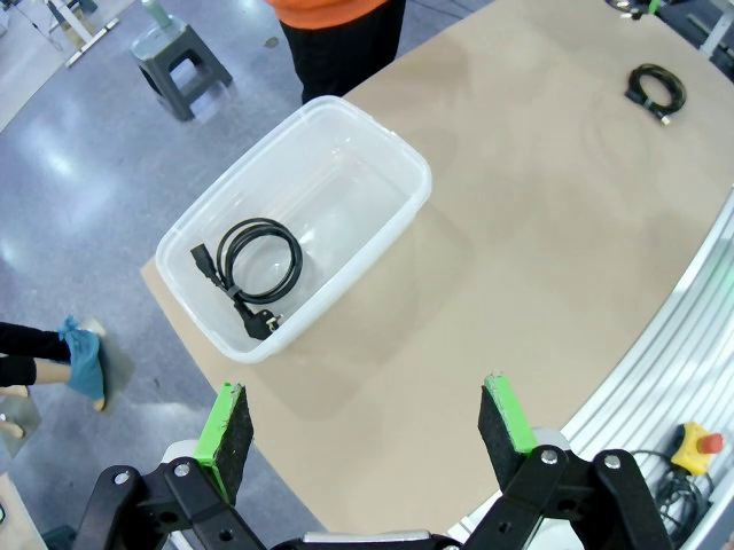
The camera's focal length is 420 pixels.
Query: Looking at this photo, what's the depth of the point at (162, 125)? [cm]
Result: Estimated at 185.2 cm.
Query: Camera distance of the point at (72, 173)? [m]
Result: 1.877 m, roughly.
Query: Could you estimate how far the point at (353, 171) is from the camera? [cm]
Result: 60.7 cm, roughly.
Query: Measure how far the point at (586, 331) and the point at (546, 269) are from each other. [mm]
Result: ~105 mm
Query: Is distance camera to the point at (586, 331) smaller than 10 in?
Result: Nope
